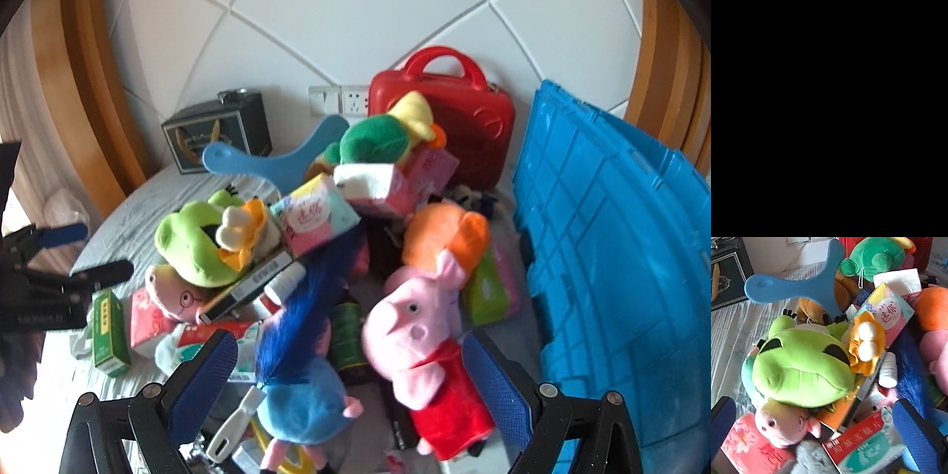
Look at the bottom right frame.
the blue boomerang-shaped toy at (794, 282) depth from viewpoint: 13.2 in
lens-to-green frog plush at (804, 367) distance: 8.7 in
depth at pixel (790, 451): 10.9 in
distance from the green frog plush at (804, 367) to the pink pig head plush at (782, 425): 3.3 in
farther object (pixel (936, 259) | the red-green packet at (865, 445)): Pixel (936, 259)
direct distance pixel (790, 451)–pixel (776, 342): 6.9 in
